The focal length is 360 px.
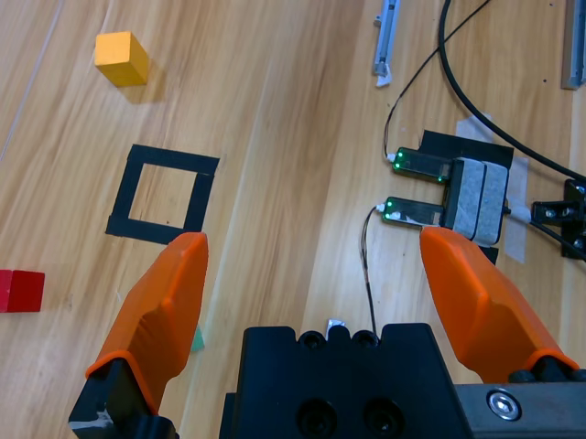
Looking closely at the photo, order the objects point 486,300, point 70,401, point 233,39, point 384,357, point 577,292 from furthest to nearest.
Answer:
1. point 233,39
2. point 70,401
3. point 577,292
4. point 486,300
5. point 384,357

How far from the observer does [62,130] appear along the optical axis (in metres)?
0.41

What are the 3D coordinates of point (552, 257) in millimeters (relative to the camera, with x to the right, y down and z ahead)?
(240, 32, 328)

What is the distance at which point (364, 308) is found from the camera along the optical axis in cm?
33.5

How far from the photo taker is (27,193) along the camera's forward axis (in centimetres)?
39.8

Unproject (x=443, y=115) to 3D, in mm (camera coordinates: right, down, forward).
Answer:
(156, -110, 369)

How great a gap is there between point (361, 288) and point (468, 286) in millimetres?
240

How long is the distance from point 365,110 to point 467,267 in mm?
302

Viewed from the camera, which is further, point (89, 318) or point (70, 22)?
point (70, 22)

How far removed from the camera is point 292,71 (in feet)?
1.30

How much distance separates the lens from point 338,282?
0.34m

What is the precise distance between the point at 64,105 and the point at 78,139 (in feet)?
0.16

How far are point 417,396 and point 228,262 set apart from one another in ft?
0.99

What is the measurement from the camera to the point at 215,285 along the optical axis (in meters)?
0.35

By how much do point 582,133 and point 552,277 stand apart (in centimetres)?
14.7

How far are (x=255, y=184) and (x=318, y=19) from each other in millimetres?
207

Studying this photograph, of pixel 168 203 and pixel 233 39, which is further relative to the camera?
pixel 233 39

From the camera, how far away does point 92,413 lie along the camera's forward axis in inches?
2.78

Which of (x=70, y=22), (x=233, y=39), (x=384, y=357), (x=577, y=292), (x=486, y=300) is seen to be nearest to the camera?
(x=384, y=357)

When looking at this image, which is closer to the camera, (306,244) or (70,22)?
(306,244)

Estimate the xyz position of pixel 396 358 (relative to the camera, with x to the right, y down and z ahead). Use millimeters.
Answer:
(22, 29, 76)

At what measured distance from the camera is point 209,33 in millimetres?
419

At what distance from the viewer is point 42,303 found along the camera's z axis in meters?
0.37
